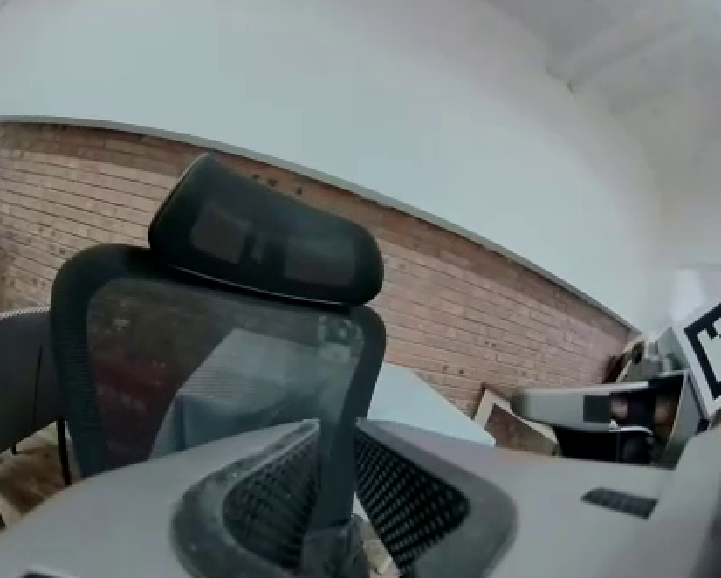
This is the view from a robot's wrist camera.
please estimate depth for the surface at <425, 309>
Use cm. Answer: About 119.6 centimeters from the camera.
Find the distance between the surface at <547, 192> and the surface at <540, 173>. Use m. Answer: About 0.105 meters apart.
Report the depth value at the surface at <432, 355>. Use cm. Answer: 122.6 centimeters or so.
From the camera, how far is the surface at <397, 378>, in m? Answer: 1.023 meters.
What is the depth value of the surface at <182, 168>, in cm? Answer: 85.9 centimeters or so.
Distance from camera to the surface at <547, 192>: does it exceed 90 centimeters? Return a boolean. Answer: true
